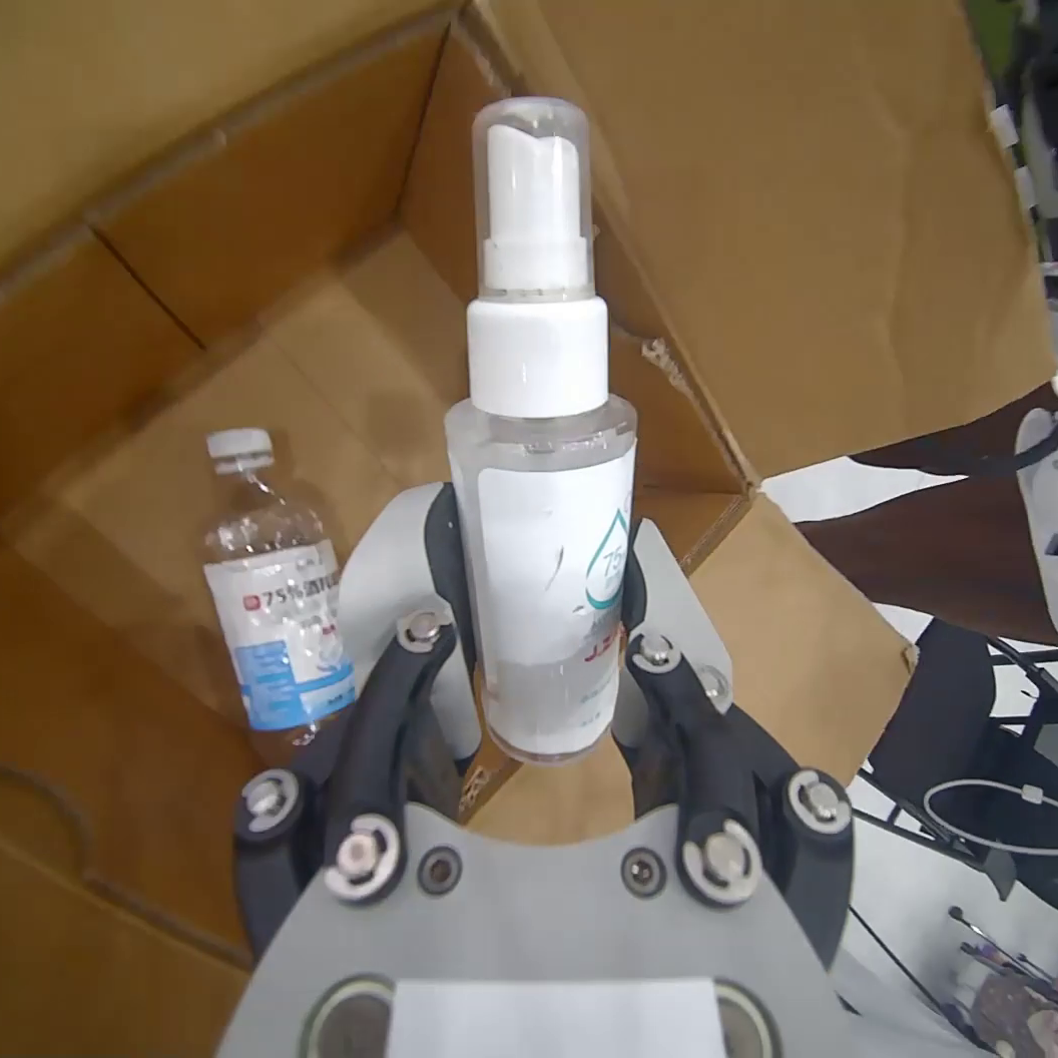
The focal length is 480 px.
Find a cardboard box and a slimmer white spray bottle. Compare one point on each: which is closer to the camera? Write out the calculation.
Cardboard box: pixel (815, 262), depth ≈ 17.2 cm
Slimmer white spray bottle: pixel (538, 442), depth ≈ 9.6 cm
Compare the depths: 9.6 < 17.2
Answer: slimmer white spray bottle
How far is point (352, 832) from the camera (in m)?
0.061
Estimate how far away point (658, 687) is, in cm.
8.4
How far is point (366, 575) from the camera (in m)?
0.104
